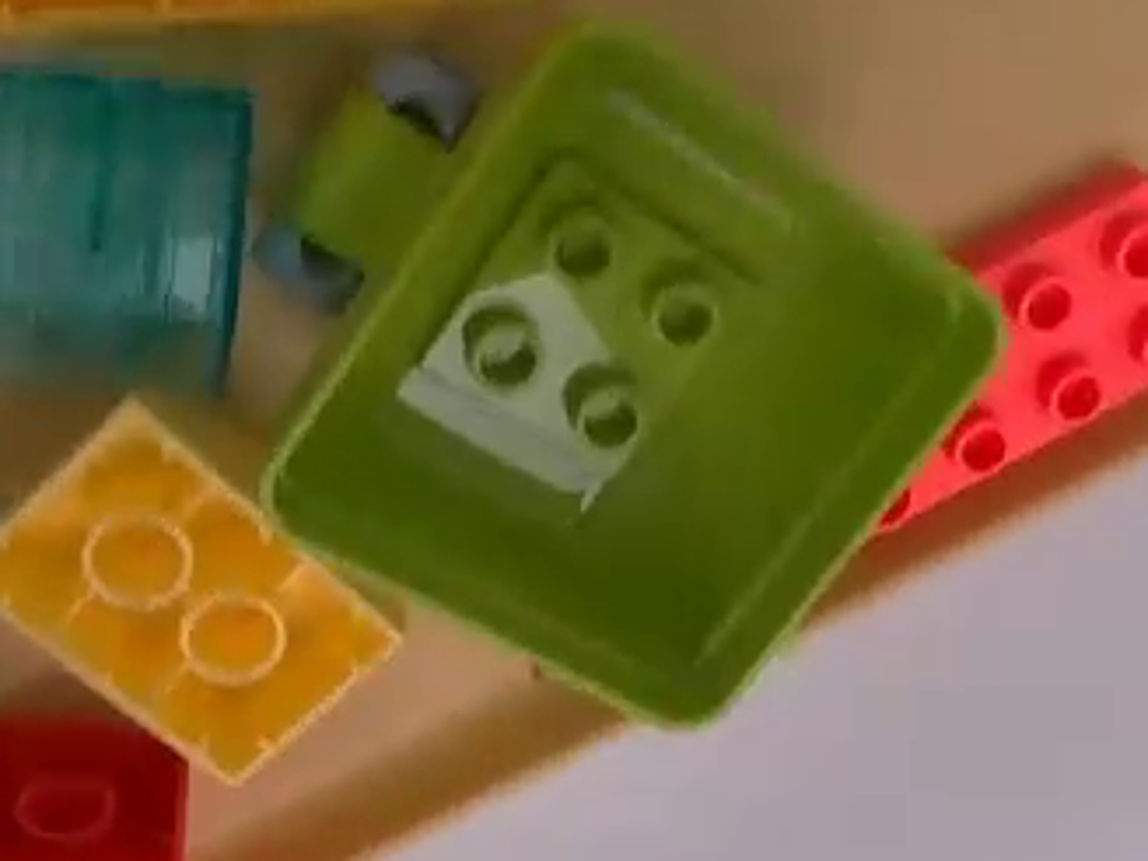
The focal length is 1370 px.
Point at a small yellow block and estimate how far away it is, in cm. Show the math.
Pixel: (138, 561)
Edges: (46, 487), (313, 720)
Size in the image = sqrt((313 - 46)^2 + (720 - 487)^2) = 354 px
Actual size ≈ 4.6 cm
Distance = focal length * actual size / size in the image = 1370 * 4.6 / 354 = 17.8 cm
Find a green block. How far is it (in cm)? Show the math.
Pixel: (649, 369)
Edges: (468, 619), (797, 157)
Size in the image = sqrt((797 - 468)^2 + (619 - 157)^2) = 567 px
Actual size ≈ 6.4 cm
Distance = focal length * actual size / size in the image = 1370 * 6.4 / 567 = 15.5 cm
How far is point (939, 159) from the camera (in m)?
0.195
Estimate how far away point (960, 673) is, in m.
0.236
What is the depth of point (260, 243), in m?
0.175
